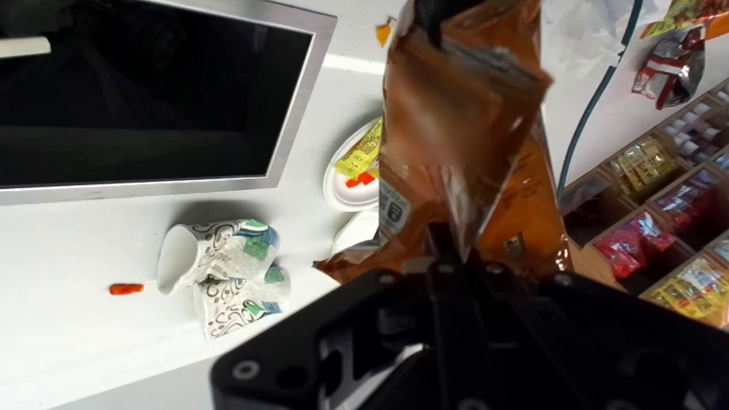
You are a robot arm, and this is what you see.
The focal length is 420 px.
(1) Where along the depth axis is the bag at column 527, row 196, counting from the camera (inches)? Tell me briefly.
Solution: 5.8 inches.
(2) Depth estimate for the surface at column 177, row 274, please. Use inches. Tell me briefly.
Solution: It's 16.4 inches away.
(3) Please report the distance between the lens and the surface at column 314, row 221. Use inches. Tell me briefly.
Solution: Its depth is about 21.5 inches.
(4) What's the extra depth of the surface at column 642, row 85 beyond the surface at column 322, row 197 (inches)? Tell me briefly.
Solution: The surface at column 642, row 85 sits 8.1 inches further back.
(5) distance camera the surface at column 429, row 269
Use inches. Tell me briefly.
Solution: I'd say 5.0 inches.
